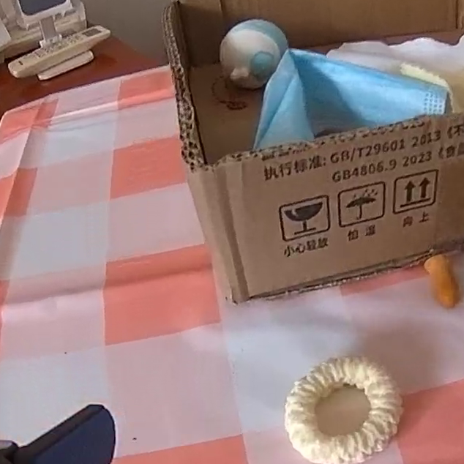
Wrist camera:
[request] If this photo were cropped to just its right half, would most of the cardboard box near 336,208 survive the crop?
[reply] yes
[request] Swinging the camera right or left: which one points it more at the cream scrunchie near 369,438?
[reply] right
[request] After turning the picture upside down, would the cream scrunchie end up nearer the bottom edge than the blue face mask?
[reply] no
